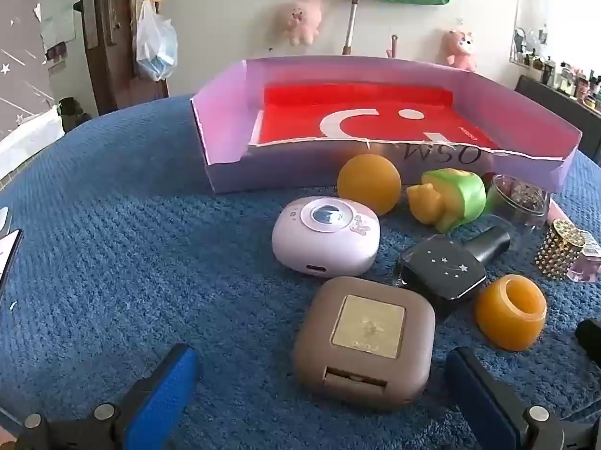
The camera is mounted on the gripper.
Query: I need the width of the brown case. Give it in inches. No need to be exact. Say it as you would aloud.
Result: Two inches
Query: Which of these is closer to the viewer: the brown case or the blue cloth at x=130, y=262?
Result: The brown case
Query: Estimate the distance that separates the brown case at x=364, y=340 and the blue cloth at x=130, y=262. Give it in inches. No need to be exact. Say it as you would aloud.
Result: Five inches
